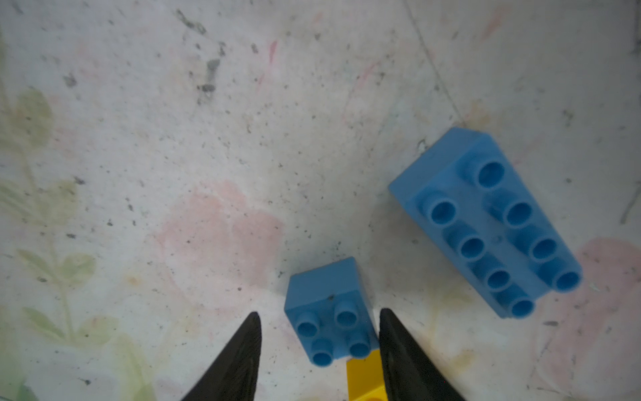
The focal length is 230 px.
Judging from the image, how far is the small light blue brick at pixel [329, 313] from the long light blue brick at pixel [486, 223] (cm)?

Approximately 6.5 centimeters.

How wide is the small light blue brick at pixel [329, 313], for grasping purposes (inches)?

Approximately 1.2 inches.

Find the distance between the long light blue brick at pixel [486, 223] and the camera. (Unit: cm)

Approximately 7.7 centimeters.

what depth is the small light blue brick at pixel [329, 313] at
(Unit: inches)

Approximately 3.5 inches.

